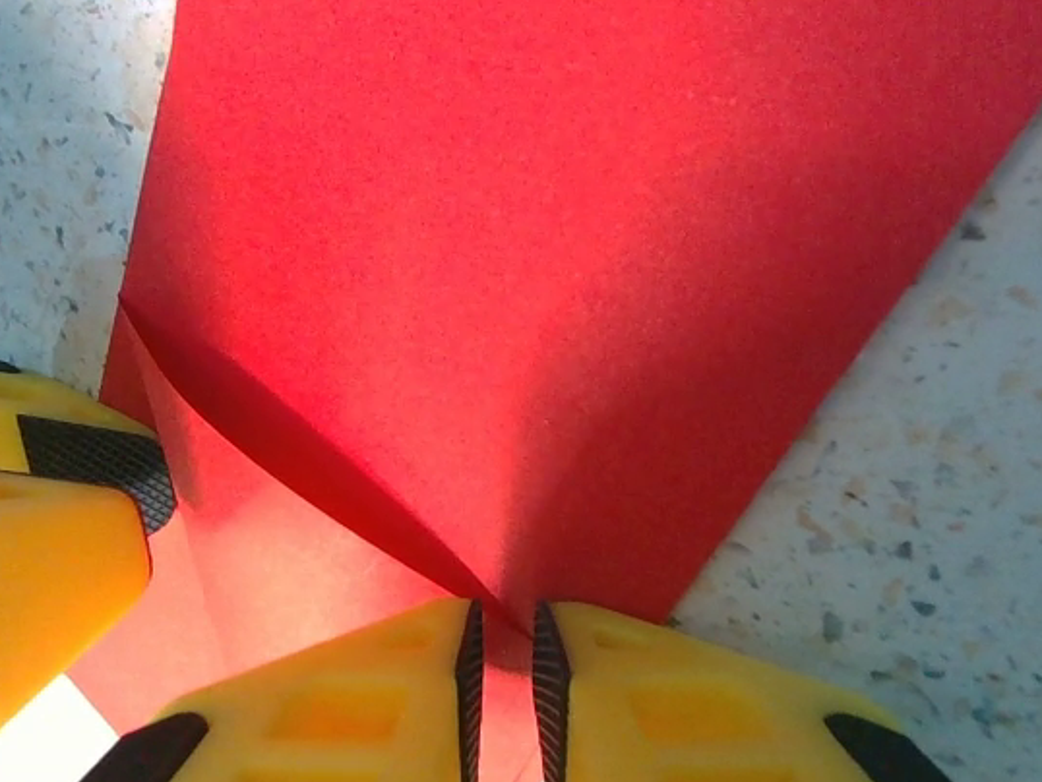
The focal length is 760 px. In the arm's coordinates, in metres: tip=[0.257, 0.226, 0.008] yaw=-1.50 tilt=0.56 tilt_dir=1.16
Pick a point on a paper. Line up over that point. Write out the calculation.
Paper: at (556, 211)
Spot straight below the gripper: (520, 626)
Error right in the image: about 0.005 m
Error up in the image: about 0.051 m
Image right, in the arm's axes = (cos(yaw), sin(yaw)) = (cos(-1.50), sin(-1.50)) = (0.071, -0.997)
Image up, in the arm's axes = (-sin(yaw), cos(yaw)) = (0.997, 0.071)
Move = error right * image right + error up * image up = 0.005 * (0.071, -0.997) + 0.051 * (0.997, 0.071) = (0.051, -0.001) m
Goal = tip + move = (0.257, 0.226) + (0.051, -0.001) = (0.308, 0.225) m
Distance to move = sqrt(0.051^2 + (-0.001)^2) = 0.051 m
Lined up already (within 0.02 m)? 0.051 >= 0.02, so no
